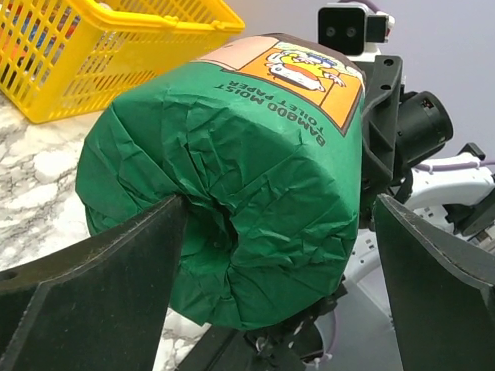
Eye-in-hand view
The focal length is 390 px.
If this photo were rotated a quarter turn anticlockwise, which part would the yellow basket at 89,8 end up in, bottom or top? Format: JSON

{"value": "bottom"}

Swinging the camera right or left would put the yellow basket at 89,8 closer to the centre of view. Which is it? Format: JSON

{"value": "left"}

